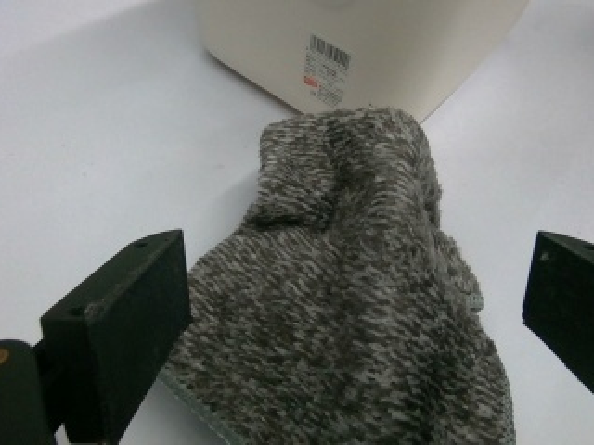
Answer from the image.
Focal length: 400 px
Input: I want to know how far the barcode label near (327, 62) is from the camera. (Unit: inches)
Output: 8.2
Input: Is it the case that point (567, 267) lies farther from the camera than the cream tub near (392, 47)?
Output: No
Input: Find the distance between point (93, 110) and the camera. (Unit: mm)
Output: 253
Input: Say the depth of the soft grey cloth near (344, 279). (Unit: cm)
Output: 12.3
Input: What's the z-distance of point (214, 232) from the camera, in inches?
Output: 8.3
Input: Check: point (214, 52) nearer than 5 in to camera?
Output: No
